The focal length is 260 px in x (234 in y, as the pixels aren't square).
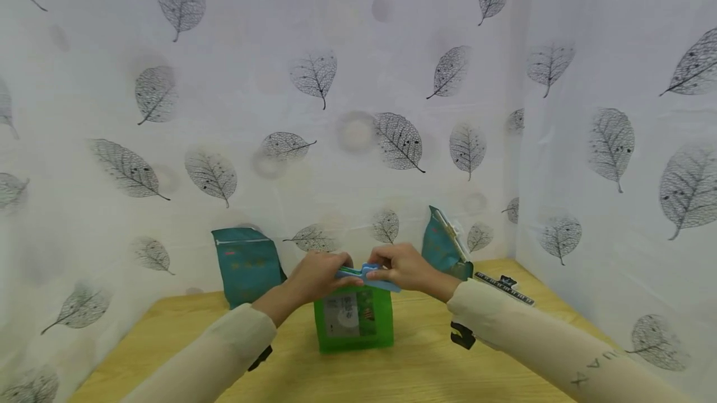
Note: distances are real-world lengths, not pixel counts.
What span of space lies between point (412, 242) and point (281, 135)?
445 mm

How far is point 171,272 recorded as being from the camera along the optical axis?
67.4 cm

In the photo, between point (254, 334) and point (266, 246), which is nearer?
point (254, 334)

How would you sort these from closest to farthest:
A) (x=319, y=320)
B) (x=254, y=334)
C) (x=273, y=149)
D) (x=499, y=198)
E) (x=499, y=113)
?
(x=254, y=334), (x=319, y=320), (x=273, y=149), (x=499, y=113), (x=499, y=198)

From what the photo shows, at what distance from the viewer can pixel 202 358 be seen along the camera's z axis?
28.9cm

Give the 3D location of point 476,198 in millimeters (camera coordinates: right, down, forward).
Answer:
(302, -9, 684)

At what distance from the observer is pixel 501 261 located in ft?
2.484

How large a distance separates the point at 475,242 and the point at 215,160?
0.688 m

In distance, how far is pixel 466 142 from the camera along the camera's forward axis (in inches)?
24.45

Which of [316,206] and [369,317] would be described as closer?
[369,317]

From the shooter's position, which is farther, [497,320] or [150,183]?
[150,183]

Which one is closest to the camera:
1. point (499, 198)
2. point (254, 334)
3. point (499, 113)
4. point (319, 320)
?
point (254, 334)

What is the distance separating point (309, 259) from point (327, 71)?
1.293ft

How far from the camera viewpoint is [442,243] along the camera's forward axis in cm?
63.1

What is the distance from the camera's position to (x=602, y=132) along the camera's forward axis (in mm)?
520

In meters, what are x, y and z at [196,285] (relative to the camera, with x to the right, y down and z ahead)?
(-0.425, 0.243, 0.694)

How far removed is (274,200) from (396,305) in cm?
39.3

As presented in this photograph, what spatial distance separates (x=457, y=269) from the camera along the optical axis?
60.3 centimetres

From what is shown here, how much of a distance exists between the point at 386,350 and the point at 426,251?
10.66 inches

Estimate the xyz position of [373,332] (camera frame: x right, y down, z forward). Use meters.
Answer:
(0.027, 0.278, 0.505)

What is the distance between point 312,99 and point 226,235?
15.43 inches

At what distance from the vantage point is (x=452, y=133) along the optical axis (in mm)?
606

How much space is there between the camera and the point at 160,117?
51.8 centimetres
